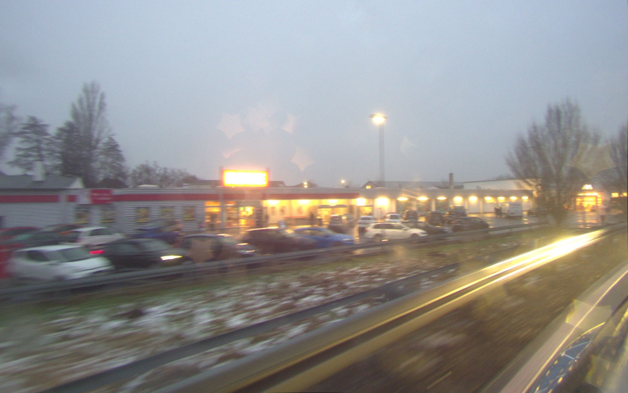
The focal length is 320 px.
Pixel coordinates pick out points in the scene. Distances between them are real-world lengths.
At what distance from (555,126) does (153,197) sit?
3454cm

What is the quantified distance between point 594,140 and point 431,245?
33.4ft

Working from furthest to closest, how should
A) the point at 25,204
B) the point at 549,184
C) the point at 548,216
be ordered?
the point at 25,204, the point at 548,216, the point at 549,184

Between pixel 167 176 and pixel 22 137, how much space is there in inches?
1002

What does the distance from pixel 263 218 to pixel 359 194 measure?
15478 millimetres

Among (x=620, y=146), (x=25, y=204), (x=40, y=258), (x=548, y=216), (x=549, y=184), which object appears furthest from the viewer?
(x=25, y=204)

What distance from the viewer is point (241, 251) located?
15.4 m

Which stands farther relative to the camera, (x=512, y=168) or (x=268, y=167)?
(x=268, y=167)

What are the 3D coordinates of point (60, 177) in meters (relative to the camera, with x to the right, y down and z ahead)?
(-30.16, -1.75, 39.21)

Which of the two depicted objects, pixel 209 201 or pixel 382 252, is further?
pixel 209 201

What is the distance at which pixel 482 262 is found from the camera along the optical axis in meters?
16.5

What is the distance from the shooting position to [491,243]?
79.8 feet

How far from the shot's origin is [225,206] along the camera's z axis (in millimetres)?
38467

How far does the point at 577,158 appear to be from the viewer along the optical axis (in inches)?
622

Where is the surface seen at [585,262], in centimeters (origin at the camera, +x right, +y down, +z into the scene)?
(663, 162, 782)

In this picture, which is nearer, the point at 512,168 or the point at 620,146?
the point at 512,168

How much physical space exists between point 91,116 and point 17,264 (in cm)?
8094

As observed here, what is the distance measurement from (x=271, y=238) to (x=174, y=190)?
72.5ft

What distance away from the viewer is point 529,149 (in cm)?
1746

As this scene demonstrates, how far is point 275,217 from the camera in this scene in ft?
145

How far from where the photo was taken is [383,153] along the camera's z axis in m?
20.7

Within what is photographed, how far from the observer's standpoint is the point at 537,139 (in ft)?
56.5

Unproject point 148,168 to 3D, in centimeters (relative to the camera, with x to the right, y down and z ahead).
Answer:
(-3582, -520, 7196)
